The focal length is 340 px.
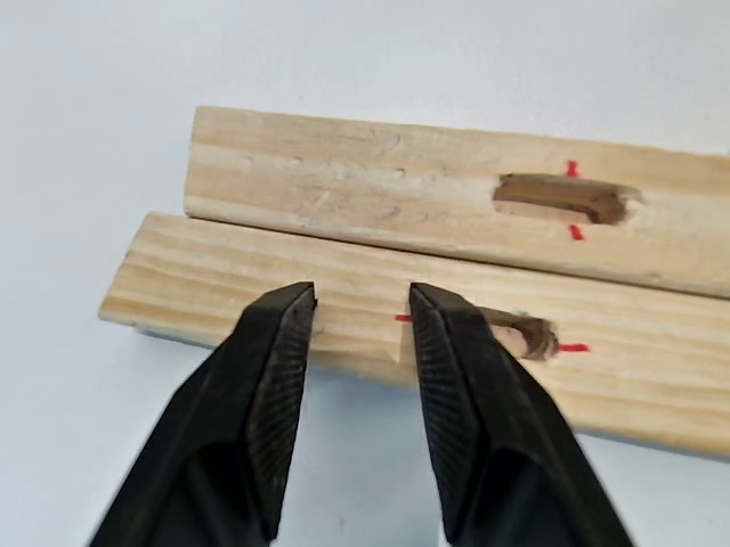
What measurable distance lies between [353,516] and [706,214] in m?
0.125

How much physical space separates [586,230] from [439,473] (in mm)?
73

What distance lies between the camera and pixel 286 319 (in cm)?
7.5

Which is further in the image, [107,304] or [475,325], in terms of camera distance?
[107,304]

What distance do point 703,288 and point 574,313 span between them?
0.032 m

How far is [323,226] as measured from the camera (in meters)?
0.104

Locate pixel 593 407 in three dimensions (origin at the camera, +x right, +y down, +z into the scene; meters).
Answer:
(0.057, 0.031, 0.086)

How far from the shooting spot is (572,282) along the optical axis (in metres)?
0.093

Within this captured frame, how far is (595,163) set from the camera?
95mm

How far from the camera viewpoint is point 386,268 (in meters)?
0.102

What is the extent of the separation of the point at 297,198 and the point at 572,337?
8.6cm

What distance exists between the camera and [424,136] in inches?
4.08

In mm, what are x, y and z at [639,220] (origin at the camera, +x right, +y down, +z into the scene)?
(73, -16, 92)

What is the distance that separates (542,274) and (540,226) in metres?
0.013

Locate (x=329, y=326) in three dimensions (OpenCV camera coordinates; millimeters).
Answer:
(-10, 13, 100)

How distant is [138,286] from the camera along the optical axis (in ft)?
0.347

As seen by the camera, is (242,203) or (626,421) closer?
(626,421)

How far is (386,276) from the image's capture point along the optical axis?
10.1cm

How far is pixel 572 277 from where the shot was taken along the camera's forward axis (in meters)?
0.094

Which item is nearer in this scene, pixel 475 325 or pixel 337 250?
pixel 475 325

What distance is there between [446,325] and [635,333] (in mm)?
55
